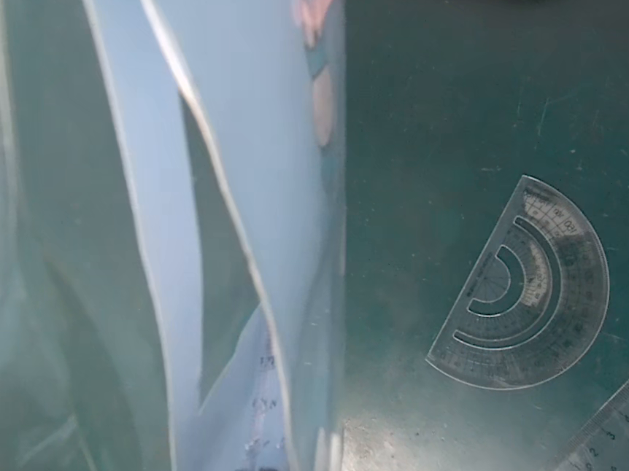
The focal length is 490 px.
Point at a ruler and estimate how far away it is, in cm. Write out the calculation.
Position in the image: (525, 318)
Endpoints: (488, 388), (581, 214)
Size in the image = sqrt((581 - 488)^2 + (388 - 214)^2) = 197 px
True size ≈ 8.8 cm
Distance = focal length * true size / size in the image = 490 * 8.8 / 197 = 21.9 cm
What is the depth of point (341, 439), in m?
0.280
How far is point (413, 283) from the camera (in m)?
0.264
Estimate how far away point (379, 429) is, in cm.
26.9
